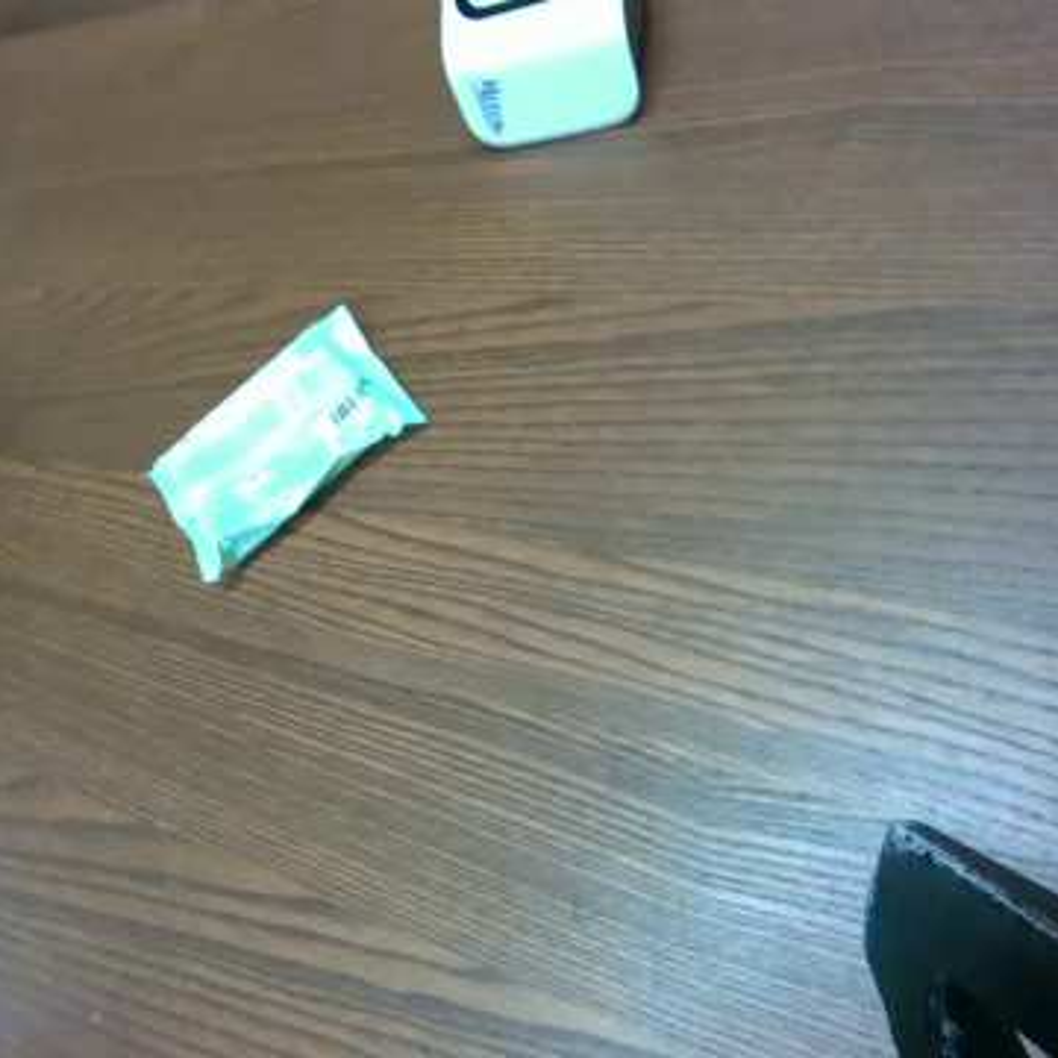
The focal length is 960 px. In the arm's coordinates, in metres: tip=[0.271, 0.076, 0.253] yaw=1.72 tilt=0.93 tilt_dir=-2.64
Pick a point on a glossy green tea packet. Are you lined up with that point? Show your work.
Glossy green tea packet: pixel (324, 407)
Where the gripper would land if lowered vertically: (736, 934)
Error right in the image ≈ -0.158 m
Error up in the image ≈ 0.232 m
Image right, in the arm's axes = (cos(yaw), sin(yaw)) = (cos(1.72), sin(1.72)) = (-0.149, 0.989)
Image up, in the arm's axes = (-sin(yaw), cos(yaw)) = (-0.989, -0.149)
Move = error right × image right + error up × image up = -0.158 × (-0.149, 0.989) + 0.232 × (-0.989, -0.149) = (-0.206, -0.191) m
New position = tip + move = (0.271, 0.076) + (-0.206, -0.191) = (0.065, -0.115) m
Length of the move = √((-0.206)² + (-0.191)²) = 0.281 m
Lined up (within 0.02 m)? 0.281 ≥ 0.02, so no
